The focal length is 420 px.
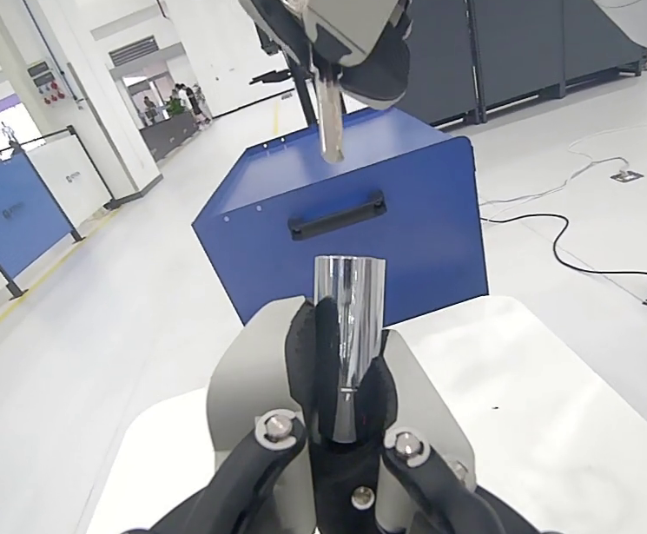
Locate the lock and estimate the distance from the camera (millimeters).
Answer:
[346, 301], 116 millimeters

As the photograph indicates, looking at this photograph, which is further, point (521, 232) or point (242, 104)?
point (242, 104)

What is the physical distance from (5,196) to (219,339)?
352.8 cm

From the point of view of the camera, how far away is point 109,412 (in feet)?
5.64

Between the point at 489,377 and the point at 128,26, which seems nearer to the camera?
the point at 489,377

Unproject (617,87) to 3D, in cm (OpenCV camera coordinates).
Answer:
(266.8, -164.5, 381.7)

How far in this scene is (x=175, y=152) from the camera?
7555 mm

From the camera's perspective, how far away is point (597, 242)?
5.767ft

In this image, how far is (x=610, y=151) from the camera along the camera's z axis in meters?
2.60

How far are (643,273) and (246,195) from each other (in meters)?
1.44

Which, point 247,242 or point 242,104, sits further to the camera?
point 242,104

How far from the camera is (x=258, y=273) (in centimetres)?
64.9

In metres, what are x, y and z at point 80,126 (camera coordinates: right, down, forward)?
(-3.114, -1.788, 5.752)

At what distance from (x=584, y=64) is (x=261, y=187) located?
432.5 centimetres

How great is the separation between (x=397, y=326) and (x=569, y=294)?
3.979 ft

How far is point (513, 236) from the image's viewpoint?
2.05 metres

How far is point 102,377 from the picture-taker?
79.29 inches

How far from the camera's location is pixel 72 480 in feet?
4.60
